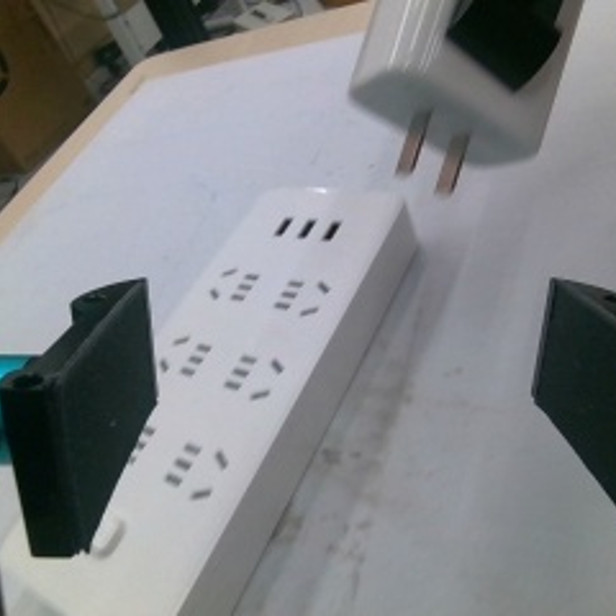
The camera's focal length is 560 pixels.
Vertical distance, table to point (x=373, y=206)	2.9 cm.
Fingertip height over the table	10.6 cm.
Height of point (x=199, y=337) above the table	3.0 cm.
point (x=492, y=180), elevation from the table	0.0 cm.
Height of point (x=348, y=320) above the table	2.5 cm.
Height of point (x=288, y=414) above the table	2.9 cm.
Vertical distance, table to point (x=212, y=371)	2.9 cm.
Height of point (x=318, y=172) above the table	0.0 cm.
